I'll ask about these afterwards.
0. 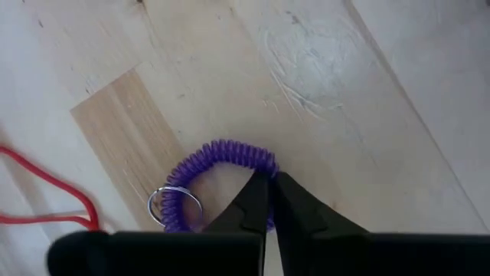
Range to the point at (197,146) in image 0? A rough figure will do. 10 cm
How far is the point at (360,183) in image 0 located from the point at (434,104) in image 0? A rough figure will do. 4 cm
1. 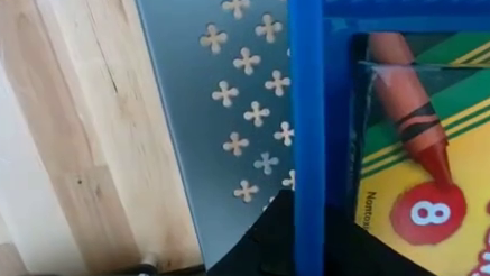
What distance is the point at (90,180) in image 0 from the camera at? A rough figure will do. 11 cm
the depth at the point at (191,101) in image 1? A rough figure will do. 11 cm
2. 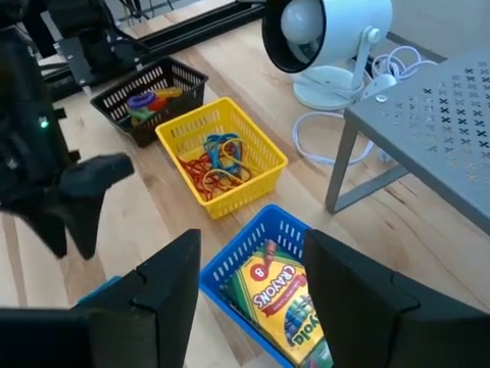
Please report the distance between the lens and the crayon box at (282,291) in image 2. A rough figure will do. 31 cm
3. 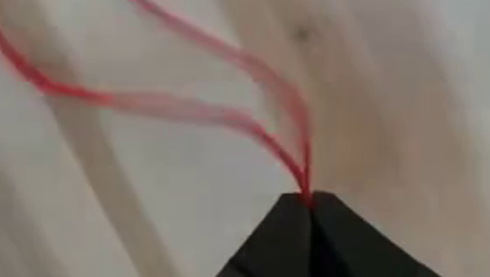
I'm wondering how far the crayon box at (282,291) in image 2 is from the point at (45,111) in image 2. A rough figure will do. 27 cm
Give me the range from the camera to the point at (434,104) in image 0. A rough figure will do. 9 cm
